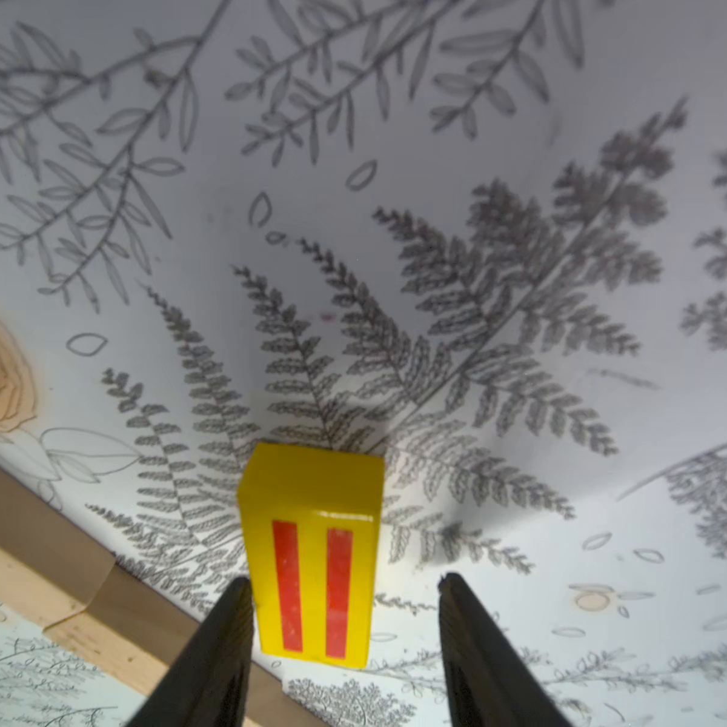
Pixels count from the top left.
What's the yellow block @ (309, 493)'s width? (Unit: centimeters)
3
